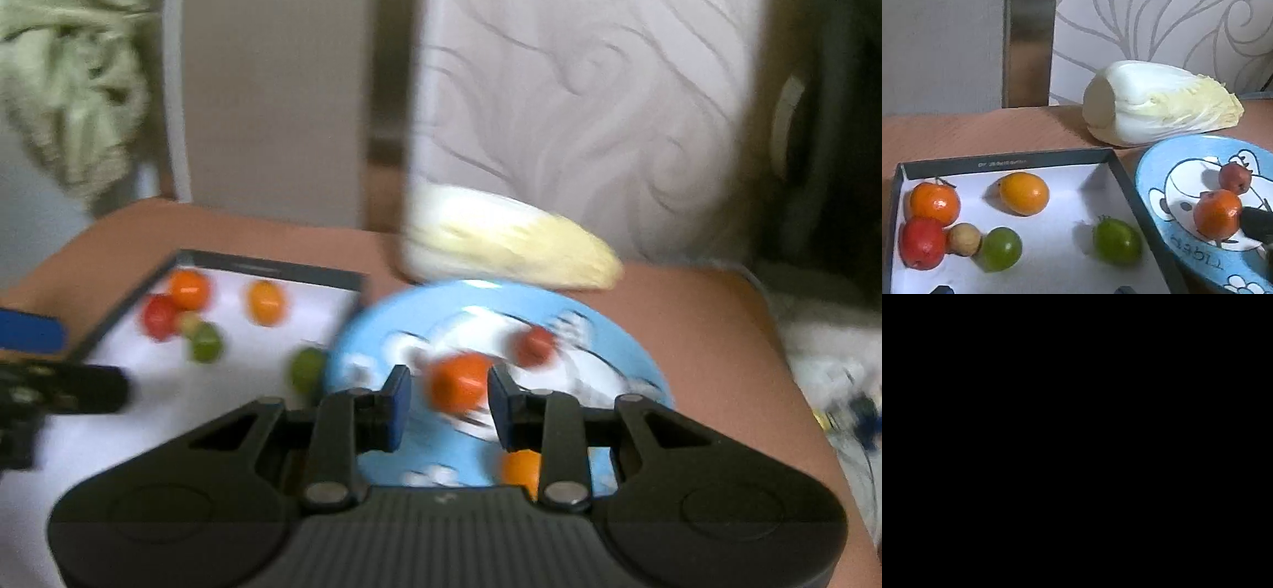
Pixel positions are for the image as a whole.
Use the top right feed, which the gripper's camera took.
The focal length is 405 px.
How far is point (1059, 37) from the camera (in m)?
0.497
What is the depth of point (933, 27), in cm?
40.7
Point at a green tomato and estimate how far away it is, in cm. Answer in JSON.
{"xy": [1116, 243], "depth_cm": 26.5}
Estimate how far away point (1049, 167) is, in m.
0.314
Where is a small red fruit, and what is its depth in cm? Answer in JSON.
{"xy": [1234, 179], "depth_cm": 32.4}
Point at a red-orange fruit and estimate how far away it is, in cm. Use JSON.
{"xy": [1217, 213], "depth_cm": 27.8}
